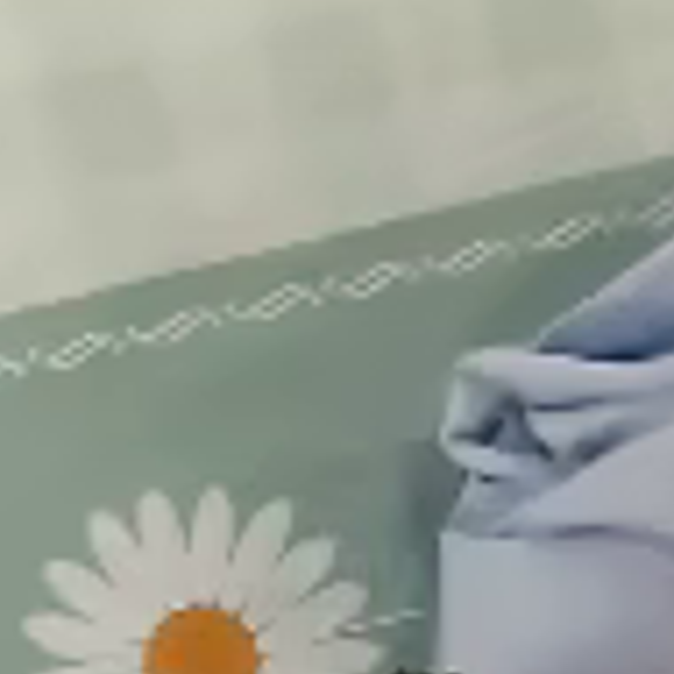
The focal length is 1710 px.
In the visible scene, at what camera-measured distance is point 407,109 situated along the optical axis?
60.0 centimetres

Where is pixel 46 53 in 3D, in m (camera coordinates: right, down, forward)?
(-0.100, -0.098, 0.591)

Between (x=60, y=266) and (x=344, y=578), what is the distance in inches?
5.63

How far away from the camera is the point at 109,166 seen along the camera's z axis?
587 millimetres

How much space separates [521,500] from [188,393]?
0.385ft

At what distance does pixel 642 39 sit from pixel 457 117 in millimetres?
71

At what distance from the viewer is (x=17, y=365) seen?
0.571m

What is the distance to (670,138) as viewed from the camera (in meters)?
0.606

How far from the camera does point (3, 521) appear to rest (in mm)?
561

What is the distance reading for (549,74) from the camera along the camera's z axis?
0.607 m

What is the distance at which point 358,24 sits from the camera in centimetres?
60.3

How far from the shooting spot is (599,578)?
1.878 feet

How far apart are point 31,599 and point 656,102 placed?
27.4 centimetres

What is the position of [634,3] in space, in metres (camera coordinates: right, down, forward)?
(0.103, -0.116, 0.614)

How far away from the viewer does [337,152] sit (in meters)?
0.595

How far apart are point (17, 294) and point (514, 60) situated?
190 millimetres

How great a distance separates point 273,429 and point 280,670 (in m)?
0.081

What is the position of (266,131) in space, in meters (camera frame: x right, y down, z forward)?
(-0.025, -0.071, 0.594)
